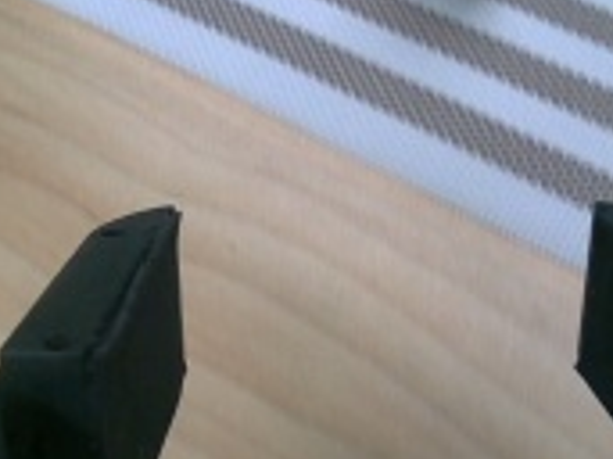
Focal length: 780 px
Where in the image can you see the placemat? (568, 69)
